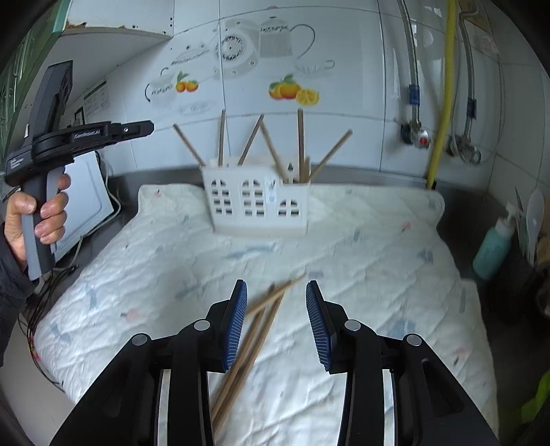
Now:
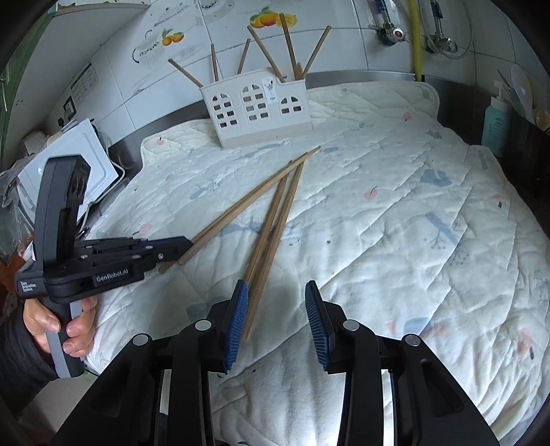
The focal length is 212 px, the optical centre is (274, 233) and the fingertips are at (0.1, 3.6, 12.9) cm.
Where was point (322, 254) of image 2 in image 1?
[274, 404]
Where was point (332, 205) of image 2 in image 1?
[295, 356]
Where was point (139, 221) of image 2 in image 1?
[127, 301]
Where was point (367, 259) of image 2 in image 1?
[307, 414]
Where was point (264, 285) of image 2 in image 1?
[228, 412]
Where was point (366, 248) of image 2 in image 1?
[310, 404]
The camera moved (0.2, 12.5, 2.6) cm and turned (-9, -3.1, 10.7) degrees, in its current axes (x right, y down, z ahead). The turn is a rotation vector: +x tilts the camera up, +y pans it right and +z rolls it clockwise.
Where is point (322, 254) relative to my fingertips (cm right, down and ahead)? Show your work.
Match in image 1: (274, 404)
Lens distortion: too large to triangulate
Depth ≈ 16.2 cm
Right of the camera ≈ 3.8 cm
Down from the camera ≈ 1.7 cm
From the fingertips = (right, down, depth) − fingertips = (3.8, 1.7, 16.2) − (0.1, 3.6, 12.9) = (3.7, -1.9, 3.3) cm
Between the fingers? no
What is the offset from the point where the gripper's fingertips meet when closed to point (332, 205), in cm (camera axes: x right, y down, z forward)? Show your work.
Match in image 1: (295, 356)
Lens distortion: too large to triangulate
Depth ≈ 20.2 cm
Right of the camera ≈ 5.7 cm
Down from the camera ≈ -2.7 cm
From the fingertips = (right, down, depth) − fingertips = (5.7, -2.7, 20.2) − (0.1, 3.6, 12.9) = (5.6, -6.3, 7.3) cm
Between the fingers? no
